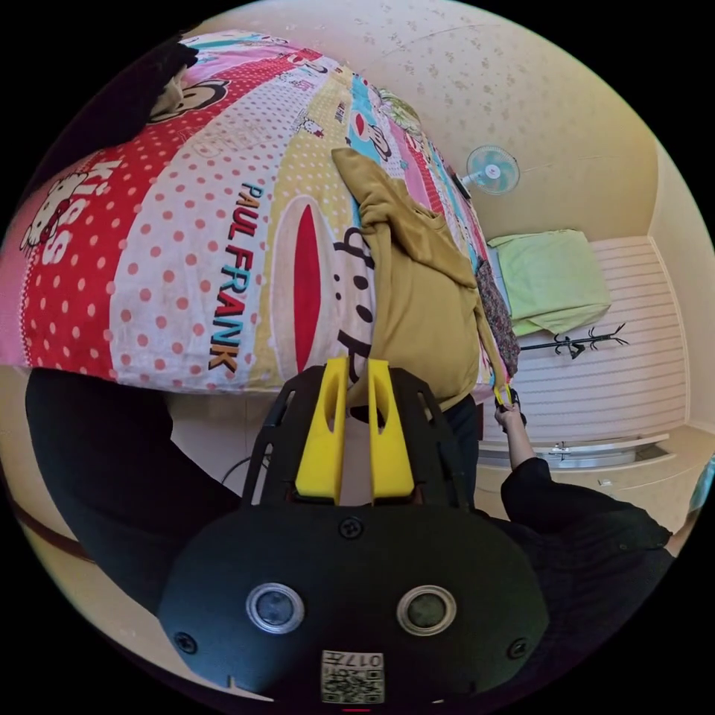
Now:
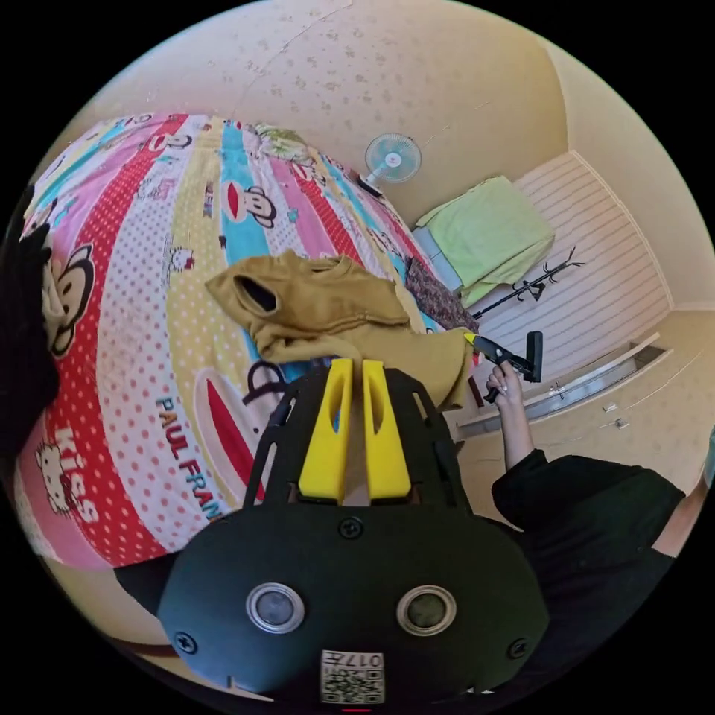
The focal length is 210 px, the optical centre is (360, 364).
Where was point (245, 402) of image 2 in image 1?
[336, 247]
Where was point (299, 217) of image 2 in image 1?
[408, 169]
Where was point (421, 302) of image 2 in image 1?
[484, 298]
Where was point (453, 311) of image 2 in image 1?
[504, 325]
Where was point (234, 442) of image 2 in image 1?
[308, 275]
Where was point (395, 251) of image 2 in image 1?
[472, 246]
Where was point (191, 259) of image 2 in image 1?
[321, 132]
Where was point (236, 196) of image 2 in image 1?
[362, 124]
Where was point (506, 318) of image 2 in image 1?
[539, 365]
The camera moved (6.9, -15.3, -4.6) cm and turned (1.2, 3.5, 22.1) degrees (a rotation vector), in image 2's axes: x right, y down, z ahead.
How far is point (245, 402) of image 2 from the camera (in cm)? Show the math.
Match in image 1: (336, 247)
Lens distortion: too large to triangulate
Depth by eye ≈ 25.3 cm
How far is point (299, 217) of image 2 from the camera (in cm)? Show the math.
Match in image 1: (408, 169)
Lens distortion: too large to triangulate
Depth by eye ≈ 52.5 cm
